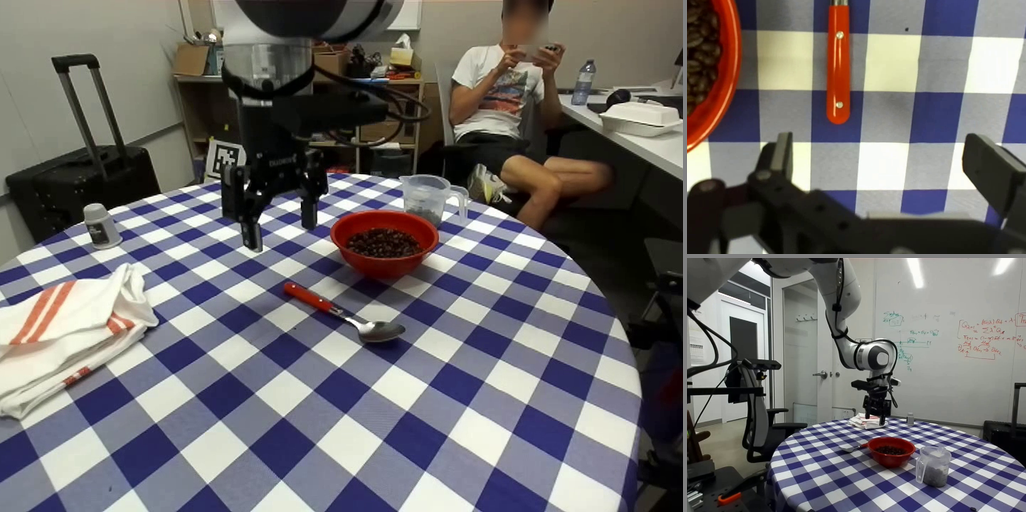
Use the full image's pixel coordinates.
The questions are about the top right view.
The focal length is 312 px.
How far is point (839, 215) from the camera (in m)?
0.090
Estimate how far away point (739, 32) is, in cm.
17.3
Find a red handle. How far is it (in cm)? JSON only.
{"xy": [838, 66], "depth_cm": 22.4}
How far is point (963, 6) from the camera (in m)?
0.226
